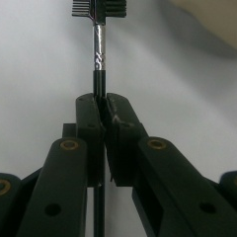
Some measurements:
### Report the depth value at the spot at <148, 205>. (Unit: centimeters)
7.1 centimeters

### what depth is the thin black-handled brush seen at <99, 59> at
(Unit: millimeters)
101 millimeters

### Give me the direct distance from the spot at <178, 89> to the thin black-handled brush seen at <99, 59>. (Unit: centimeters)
5.0 centimeters

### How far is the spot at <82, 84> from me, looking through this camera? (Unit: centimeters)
12.1 centimeters

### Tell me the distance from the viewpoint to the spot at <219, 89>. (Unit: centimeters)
12.8 centimeters

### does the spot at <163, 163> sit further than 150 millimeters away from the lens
no

